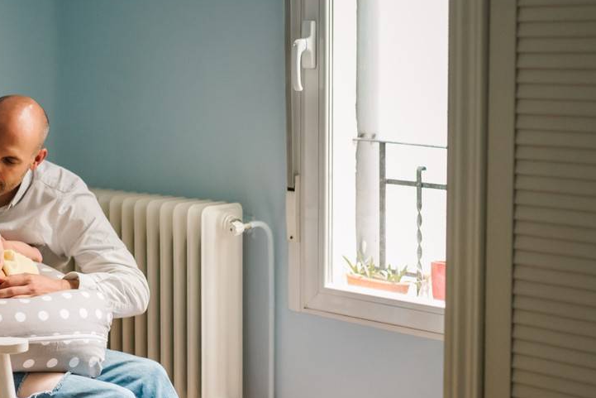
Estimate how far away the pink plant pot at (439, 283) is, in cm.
222.9
